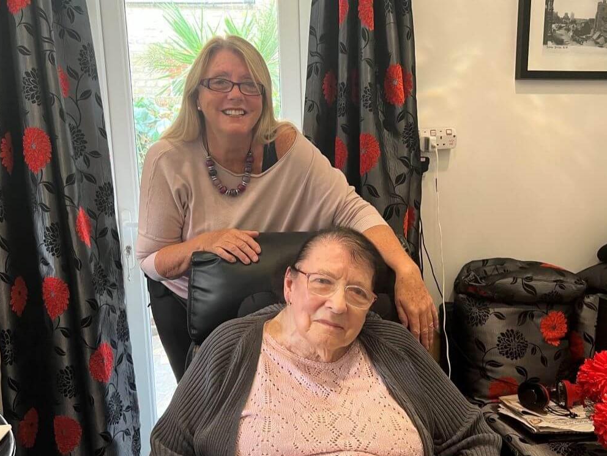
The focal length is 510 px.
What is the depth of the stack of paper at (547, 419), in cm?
159.2
